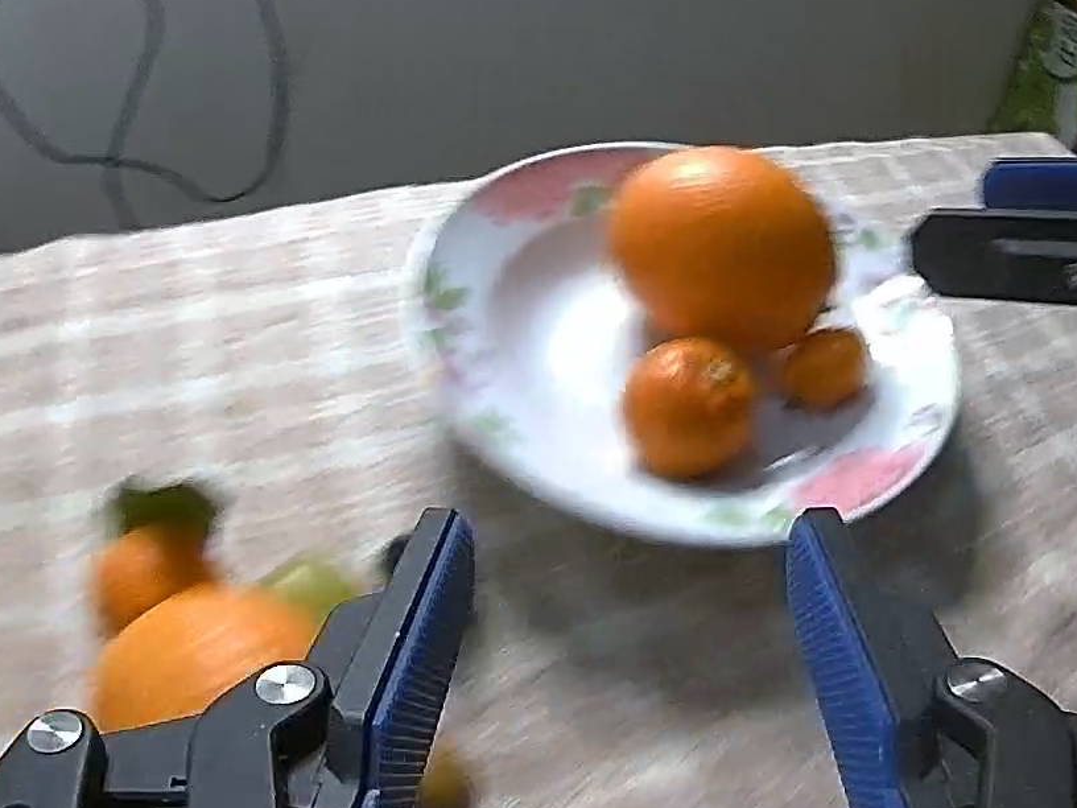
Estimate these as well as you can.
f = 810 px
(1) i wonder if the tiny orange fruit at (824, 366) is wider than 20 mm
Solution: Yes.
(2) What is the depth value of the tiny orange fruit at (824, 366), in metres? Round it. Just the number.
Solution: 0.25
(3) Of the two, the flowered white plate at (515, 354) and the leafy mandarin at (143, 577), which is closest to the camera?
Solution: leafy mandarin
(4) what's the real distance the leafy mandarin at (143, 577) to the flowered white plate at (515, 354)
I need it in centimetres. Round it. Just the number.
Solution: 13
